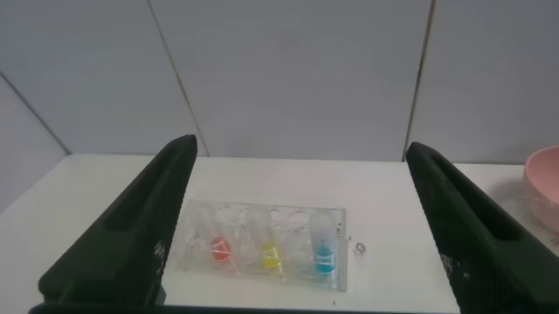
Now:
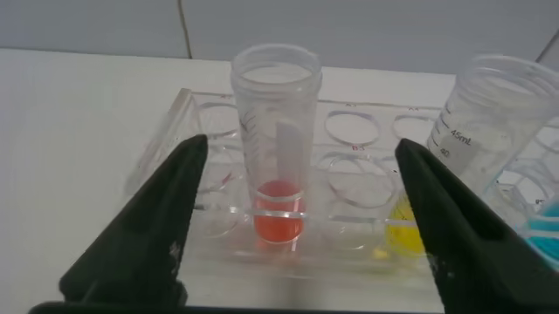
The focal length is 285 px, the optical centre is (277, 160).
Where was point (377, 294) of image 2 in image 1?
[262, 281]
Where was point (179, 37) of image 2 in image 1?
[203, 147]
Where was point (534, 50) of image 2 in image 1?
[401, 145]
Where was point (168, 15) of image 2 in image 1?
[196, 138]
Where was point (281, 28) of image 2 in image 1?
[253, 141]
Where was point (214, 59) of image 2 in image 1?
[222, 156]
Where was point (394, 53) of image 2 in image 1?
[318, 150]
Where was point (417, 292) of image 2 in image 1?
[278, 281]
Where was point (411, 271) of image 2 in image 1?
[279, 273]
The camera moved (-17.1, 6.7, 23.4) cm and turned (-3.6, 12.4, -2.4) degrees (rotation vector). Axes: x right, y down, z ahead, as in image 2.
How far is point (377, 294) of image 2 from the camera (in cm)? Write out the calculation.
Match in image 1: (262, 281)
Lens distortion: small
With the camera's turn undone = (262, 281) rotated by (3.6, -12.4, 2.4) degrees = (195, 262)
Parallax in x = 195 - 377 = -182 px
Pixels from centre = 195 - 277 = -82 px
Depth = (focal length × move right - pixels from centre × move ahead) / parallax = (285 × (-17.1) - (-82) × 23.4) / (-182) = (-4873.5 - (-1918.8)) / (-182) = -2954.7 / (-182) = 16.2 cm
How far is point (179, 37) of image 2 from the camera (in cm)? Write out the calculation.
Match in image 1: (203, 147)
Lens distortion: small
With the camera's turn undone = (203, 147) rotated by (3.6, -12.4, 2.4) degrees = (133, 122)
Parallax in y = 122 - 37 = 85 px
Pixels from centre = 122 - 160 = -38 px
Depth = (focal length × move down - pixels from centre × move ahead) / parallax = (285 × 6.7 - (-38) × 23.4) / 85 = (1909.5 - (-889.2)) / 85 = 2798.7 / 85 = 32.9 cm
